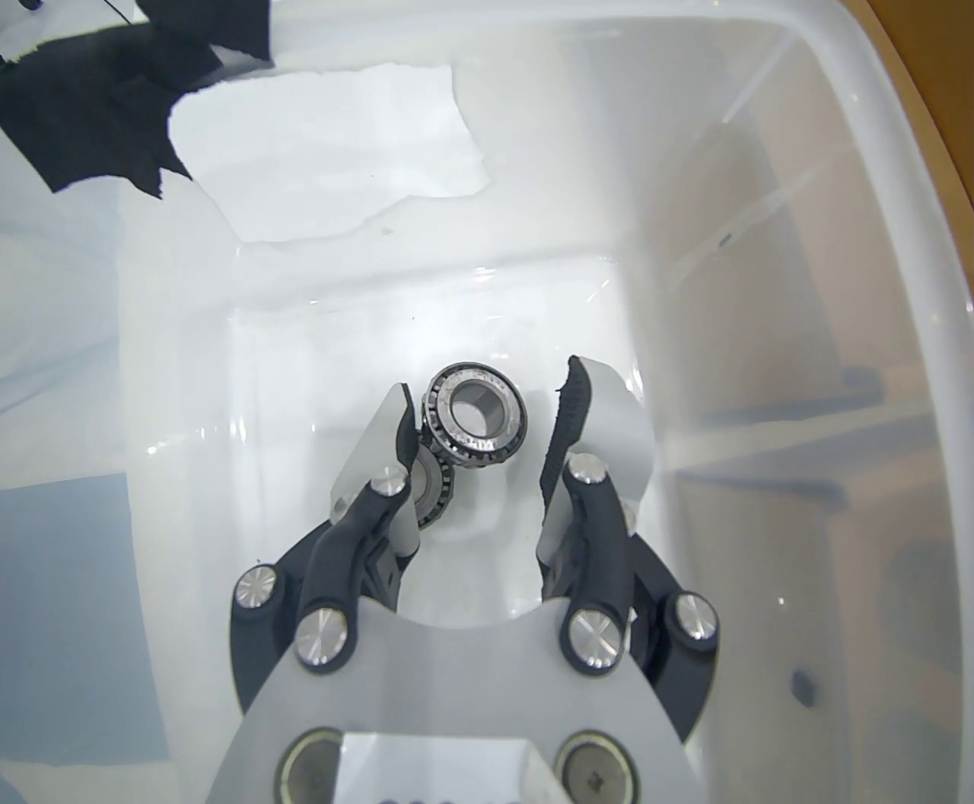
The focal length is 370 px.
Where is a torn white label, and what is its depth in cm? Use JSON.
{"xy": [328, 151], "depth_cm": 8.7}
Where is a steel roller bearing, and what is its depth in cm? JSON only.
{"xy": [472, 416], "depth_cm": 13.4}
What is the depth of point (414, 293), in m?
0.15
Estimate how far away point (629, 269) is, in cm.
14.8
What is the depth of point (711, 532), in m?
0.12
